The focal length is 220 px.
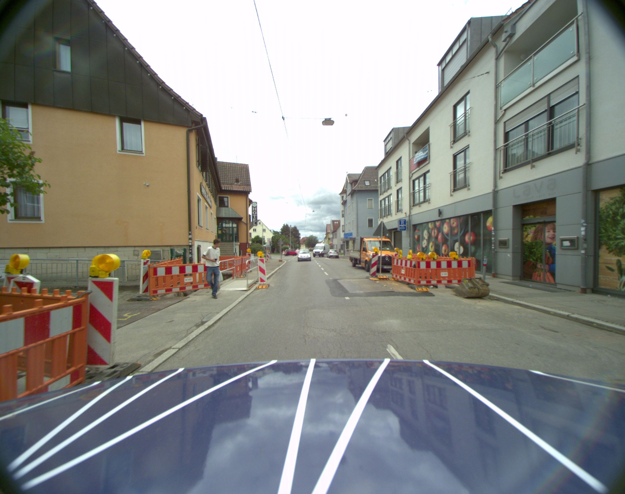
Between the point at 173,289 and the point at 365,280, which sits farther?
the point at 365,280

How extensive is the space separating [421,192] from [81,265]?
63.1 ft

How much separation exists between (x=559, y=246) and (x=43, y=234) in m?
17.9

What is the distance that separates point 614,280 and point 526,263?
280cm

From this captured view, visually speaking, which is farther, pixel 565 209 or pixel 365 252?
pixel 365 252

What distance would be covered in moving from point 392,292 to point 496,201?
21.8 ft

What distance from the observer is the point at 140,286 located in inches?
341

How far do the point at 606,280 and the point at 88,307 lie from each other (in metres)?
11.5

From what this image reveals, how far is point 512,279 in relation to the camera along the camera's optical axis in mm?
9071

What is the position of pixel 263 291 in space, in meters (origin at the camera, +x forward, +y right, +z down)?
(8.91, -2.03, 1.69)

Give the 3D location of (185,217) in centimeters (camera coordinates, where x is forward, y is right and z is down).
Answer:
(935, -548, -137)

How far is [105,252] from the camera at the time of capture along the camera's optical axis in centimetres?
851

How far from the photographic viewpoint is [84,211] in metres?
8.25

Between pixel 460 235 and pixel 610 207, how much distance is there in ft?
20.4

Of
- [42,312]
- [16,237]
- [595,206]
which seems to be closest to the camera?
[42,312]

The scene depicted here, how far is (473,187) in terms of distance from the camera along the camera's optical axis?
36.4 feet

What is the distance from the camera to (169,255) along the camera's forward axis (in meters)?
8.34

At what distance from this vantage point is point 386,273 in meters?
14.4

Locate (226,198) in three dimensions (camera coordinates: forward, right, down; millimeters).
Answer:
(22577, -8967, -5263)

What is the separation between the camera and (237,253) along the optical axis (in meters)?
20.4

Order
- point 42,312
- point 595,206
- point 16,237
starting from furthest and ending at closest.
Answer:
point 16,237 → point 595,206 → point 42,312

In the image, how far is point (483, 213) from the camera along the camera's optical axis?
10455mm

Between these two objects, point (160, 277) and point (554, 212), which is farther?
point (554, 212)
